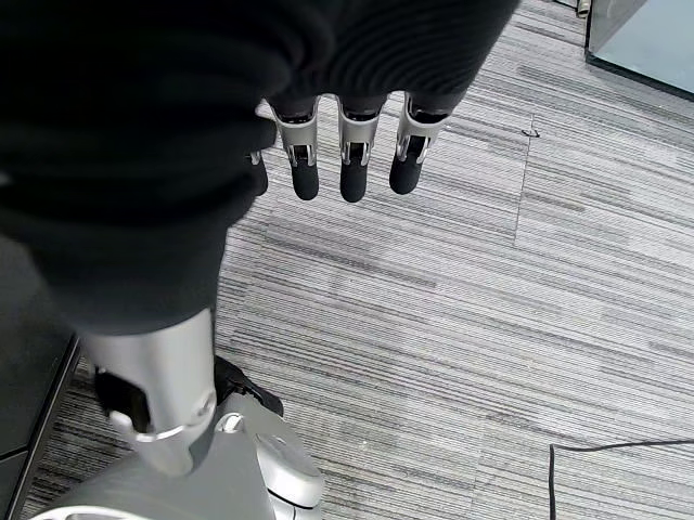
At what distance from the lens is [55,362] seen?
0.313 metres

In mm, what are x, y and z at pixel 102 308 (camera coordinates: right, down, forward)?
(-40, 6, 60)

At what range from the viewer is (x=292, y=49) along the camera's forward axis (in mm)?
68

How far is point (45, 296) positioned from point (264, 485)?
23.2 centimetres

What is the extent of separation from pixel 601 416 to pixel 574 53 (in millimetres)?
710

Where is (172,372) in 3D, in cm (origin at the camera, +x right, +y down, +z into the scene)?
(-3.5, 2.1, 7.5)

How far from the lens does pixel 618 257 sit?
627 millimetres

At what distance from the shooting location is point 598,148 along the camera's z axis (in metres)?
0.667

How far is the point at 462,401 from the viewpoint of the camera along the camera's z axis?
560 millimetres

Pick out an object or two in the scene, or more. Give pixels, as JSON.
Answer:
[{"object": "striped floor", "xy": [488, 325]}]

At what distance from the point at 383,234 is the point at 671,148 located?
0.620m

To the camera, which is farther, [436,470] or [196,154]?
[436,470]

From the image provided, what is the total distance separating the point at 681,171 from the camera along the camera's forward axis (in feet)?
2.197

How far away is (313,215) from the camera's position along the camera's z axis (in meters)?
0.613

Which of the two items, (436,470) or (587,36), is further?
(587,36)

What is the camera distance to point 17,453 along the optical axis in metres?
0.292

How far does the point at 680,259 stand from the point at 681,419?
0.288 meters

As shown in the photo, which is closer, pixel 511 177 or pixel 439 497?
pixel 439 497
